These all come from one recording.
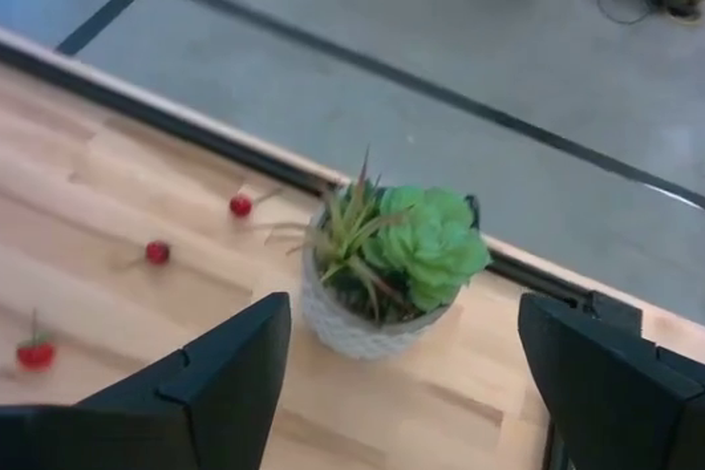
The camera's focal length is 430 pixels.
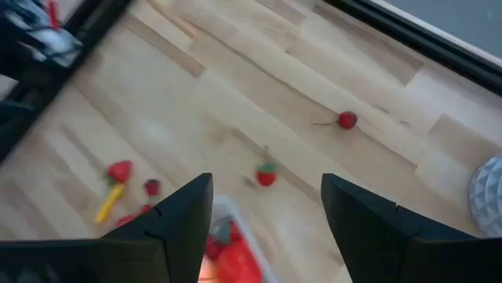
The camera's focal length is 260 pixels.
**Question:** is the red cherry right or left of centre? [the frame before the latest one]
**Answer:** left

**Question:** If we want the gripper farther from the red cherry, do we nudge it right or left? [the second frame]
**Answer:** left

